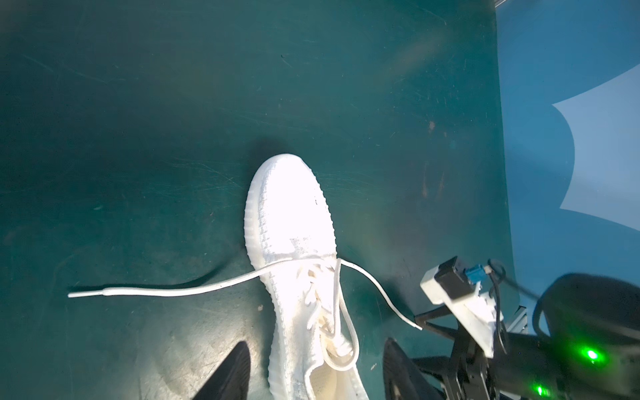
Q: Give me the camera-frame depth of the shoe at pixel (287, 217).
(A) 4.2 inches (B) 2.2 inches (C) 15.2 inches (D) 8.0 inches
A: (D) 8.0 inches
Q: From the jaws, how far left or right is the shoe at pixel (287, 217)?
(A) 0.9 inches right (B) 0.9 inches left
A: (B) 0.9 inches left
